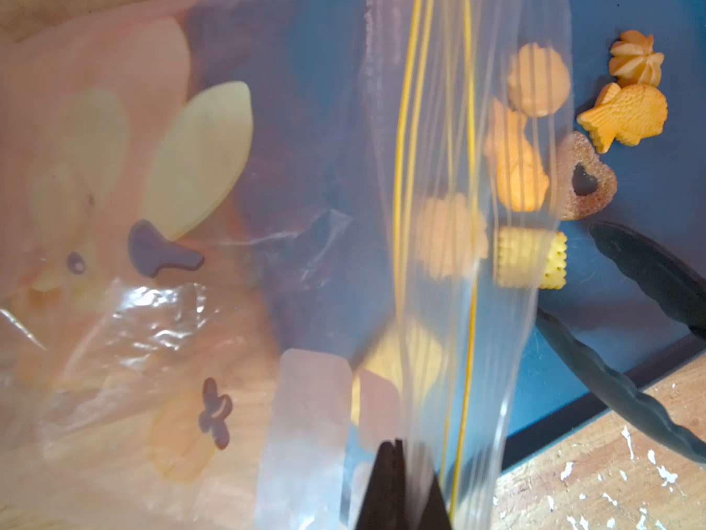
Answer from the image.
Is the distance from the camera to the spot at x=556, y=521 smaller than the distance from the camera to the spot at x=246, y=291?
No

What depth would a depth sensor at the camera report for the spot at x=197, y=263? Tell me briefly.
Maybe 16.6cm.

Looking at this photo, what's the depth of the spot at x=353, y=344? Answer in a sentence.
It's 17.0cm away.

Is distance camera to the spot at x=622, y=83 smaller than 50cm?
Yes

